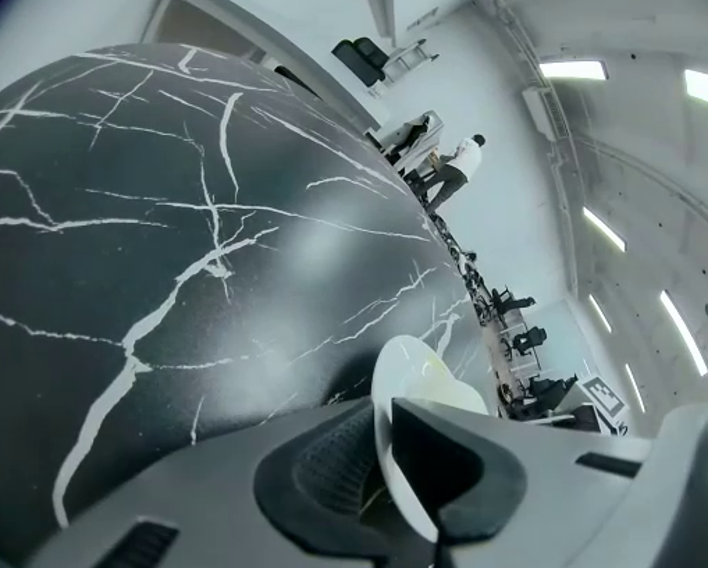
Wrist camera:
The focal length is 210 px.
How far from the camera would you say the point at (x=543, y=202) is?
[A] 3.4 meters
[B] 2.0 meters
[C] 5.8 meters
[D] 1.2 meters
A
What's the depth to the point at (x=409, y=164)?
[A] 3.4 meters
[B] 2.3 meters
B
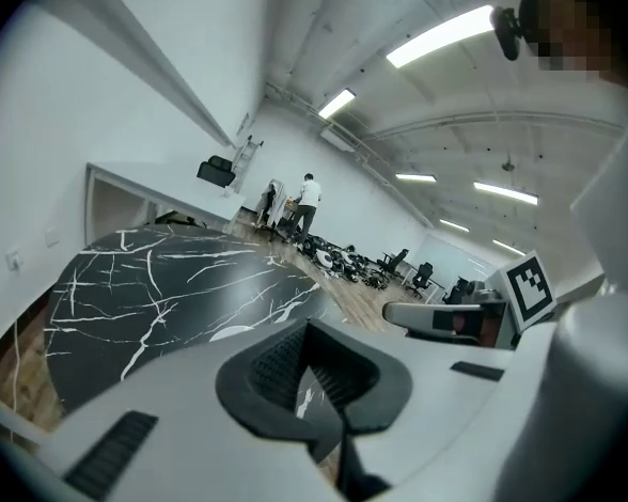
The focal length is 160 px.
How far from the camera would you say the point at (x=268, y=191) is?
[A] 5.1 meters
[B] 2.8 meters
B
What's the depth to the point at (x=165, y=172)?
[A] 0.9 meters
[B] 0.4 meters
A
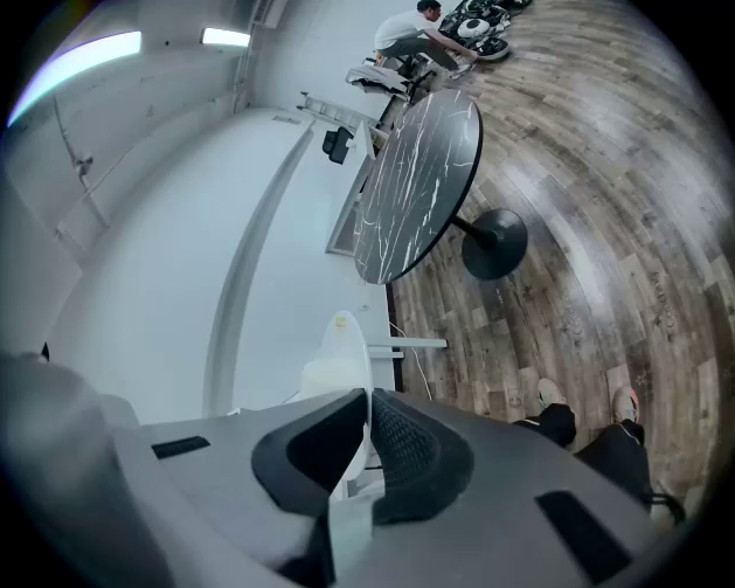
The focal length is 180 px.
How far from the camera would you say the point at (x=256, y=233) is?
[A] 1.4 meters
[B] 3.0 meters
A
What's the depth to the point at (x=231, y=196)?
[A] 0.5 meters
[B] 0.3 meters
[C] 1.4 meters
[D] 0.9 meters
C
